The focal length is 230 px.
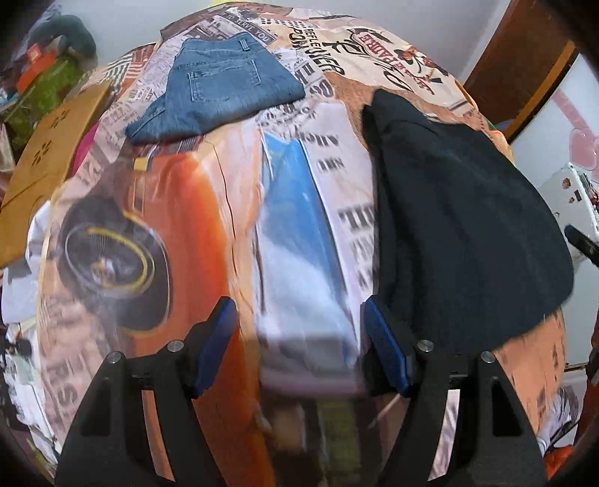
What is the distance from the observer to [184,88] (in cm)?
27.1

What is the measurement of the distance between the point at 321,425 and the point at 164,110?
372 millimetres

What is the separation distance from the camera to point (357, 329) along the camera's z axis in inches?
4.39

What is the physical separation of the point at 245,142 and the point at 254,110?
0.266 feet

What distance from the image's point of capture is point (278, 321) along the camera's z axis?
0.122m

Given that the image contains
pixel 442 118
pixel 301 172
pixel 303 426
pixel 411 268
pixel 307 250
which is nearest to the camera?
pixel 303 426

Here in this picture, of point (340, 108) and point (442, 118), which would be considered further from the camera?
point (442, 118)

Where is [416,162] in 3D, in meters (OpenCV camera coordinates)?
(0.080, -0.055, 0.138)

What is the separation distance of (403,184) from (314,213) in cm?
6.3

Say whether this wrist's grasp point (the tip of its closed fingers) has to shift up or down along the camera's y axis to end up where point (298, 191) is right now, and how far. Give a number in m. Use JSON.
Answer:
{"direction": "up", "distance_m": 0.071}

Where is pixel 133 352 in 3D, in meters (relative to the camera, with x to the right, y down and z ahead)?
(-0.141, 0.093, 0.138)

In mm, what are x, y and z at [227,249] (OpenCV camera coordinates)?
(-56, 6, 170)

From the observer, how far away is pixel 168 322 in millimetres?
157

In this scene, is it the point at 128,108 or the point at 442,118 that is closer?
the point at 128,108

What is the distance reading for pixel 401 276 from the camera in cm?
12.0

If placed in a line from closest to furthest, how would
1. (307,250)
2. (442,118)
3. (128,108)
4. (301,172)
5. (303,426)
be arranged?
(303,426)
(307,250)
(301,172)
(128,108)
(442,118)

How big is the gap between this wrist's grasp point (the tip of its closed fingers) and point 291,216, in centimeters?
5.8

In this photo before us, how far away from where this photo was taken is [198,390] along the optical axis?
59mm

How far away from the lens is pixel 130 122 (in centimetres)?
22.4

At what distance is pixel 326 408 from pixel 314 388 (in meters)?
0.013

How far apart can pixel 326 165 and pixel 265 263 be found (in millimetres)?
95

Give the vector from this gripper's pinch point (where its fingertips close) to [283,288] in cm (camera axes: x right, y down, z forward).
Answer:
(-1.0, -0.8, 0.0)

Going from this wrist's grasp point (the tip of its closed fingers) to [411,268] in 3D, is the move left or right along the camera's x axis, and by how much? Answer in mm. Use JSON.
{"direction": "right", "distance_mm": 63}

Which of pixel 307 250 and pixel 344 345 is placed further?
pixel 307 250

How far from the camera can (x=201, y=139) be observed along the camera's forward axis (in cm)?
26.3

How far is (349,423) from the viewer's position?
8.6 cm

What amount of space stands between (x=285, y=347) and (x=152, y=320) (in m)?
0.123
